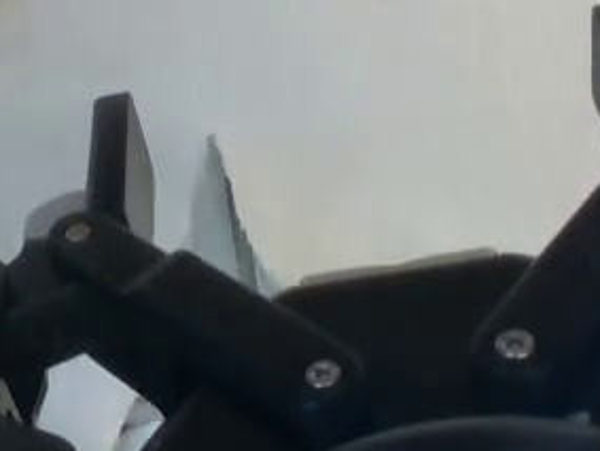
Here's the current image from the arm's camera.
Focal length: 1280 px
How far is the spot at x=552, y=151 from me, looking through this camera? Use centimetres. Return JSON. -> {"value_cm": 62.0}
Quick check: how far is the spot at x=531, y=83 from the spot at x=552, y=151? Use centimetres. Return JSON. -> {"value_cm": 4.3}
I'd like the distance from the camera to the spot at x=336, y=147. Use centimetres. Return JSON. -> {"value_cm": 60.7}
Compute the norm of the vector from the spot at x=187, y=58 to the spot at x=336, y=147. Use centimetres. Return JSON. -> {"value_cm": 8.6}
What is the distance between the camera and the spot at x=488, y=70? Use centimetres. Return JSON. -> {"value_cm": 58.6}
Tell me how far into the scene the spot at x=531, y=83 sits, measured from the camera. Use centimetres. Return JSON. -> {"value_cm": 59.3}
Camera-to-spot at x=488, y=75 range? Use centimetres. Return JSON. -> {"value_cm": 58.8}
